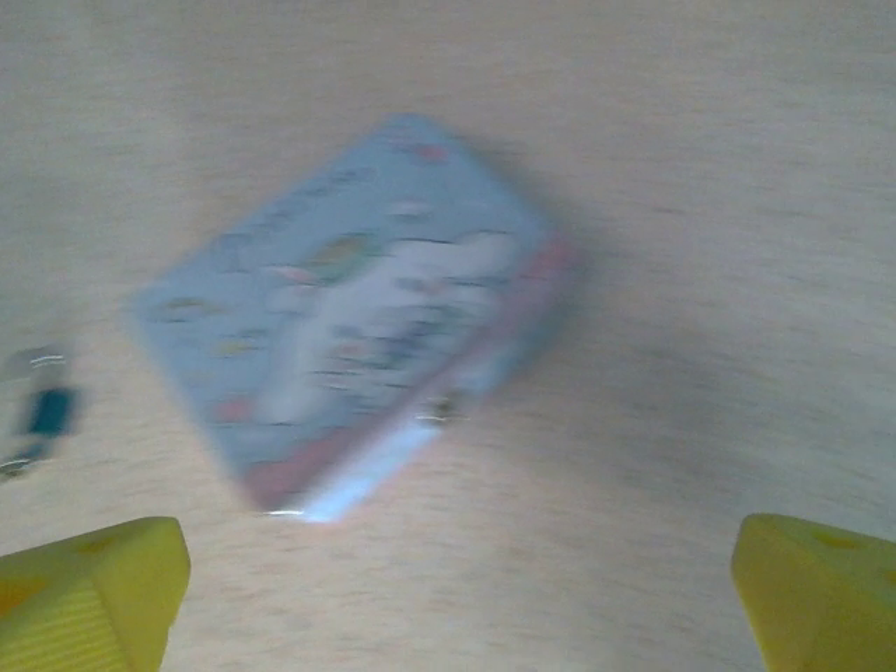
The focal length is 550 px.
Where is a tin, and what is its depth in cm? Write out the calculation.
Position in the image: (350, 308)
Edges: (205, 428), (526, 201)
Span in the image = √((526 - 205)² + (428 - 201)²) = 393 px
Physical span ≈ 17.4 cm
Distance from the camera = focal length · physical span / span in the image = 550 · 17.4 / 393 = 24.4 cm
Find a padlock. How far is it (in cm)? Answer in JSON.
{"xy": [49, 410], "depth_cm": 31.1}
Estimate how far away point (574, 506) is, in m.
0.275
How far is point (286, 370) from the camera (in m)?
0.232
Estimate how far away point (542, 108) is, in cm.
37.8
